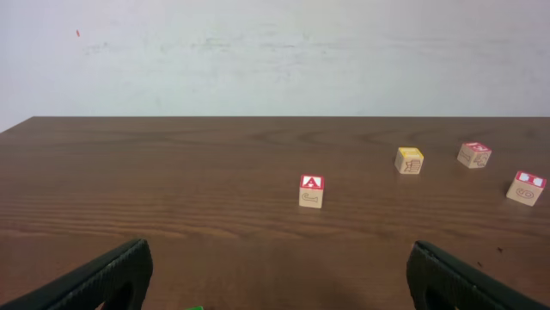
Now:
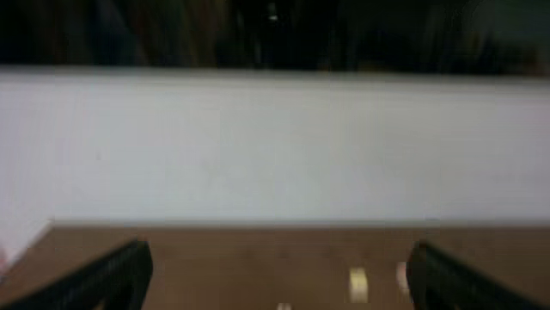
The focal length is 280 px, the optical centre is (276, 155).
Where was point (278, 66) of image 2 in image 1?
out of view
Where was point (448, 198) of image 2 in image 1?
[520, 76]
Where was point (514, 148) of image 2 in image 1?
out of view
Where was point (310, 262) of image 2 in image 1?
[344, 140]
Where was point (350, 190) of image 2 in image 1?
[392, 63]
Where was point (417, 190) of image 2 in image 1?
[479, 64]
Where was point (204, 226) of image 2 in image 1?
[211, 113]
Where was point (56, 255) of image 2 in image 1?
[33, 136]
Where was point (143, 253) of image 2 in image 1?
on the gripper
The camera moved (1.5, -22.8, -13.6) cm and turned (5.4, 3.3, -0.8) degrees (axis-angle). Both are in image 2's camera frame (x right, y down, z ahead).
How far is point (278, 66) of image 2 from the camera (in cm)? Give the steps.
Same point in image 1: out of view, so can't triangulate
Depth by eye ≈ 67.6 cm
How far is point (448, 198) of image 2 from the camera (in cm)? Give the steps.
Same point in image 1: (520, 76)
Lens distortion: small
Without the rotation = (520, 76) rotated by (-5.4, -3.3, 0.8) degrees = (489, 110)
Disparity in y = 110 − 198 = -88 px
Pixels from centre = 110 − 155 = -45 px
Depth = (focal length × move down − pixels from centre × move ahead) ÷ disparity = (280 × (-22.8) − (-45) × (-13.6)) ÷ (-88) = (-6384 − 612) ÷ (-88) = -6996 ÷ (-88) = 79.5 cm
